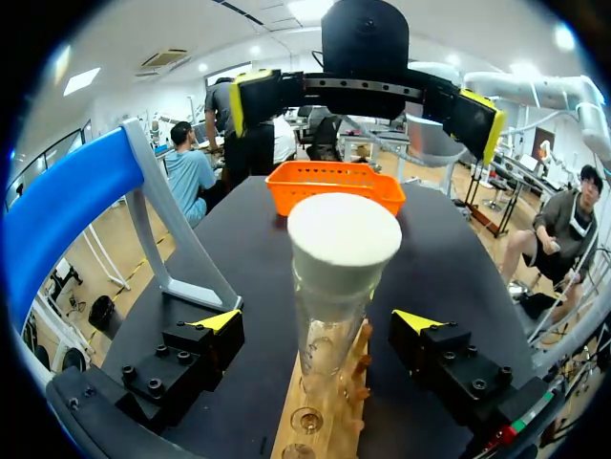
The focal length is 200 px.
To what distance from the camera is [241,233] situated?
16.09 inches

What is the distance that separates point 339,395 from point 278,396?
6.8 cm

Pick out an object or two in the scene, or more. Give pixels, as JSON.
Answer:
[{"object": "tube", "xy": [329, 316]}]

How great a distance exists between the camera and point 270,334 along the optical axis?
0.778ft

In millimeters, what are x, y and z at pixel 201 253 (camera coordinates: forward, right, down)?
(207, -130, 17)

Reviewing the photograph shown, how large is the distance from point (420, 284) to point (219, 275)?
29.9 cm

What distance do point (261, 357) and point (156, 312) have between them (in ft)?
0.669

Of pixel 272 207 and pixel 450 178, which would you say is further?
pixel 450 178

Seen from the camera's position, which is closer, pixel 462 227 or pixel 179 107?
pixel 462 227

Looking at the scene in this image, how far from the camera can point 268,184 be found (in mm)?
399

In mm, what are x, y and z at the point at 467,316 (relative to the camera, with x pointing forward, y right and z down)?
(232, 234, 119)

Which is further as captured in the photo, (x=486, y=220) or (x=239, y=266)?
(x=486, y=220)

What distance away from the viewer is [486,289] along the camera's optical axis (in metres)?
0.264

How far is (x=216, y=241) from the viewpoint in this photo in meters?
0.391

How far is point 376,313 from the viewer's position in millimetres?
259

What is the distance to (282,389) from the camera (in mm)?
179

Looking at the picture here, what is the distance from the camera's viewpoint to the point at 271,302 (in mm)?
277

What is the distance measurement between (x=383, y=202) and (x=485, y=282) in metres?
0.263
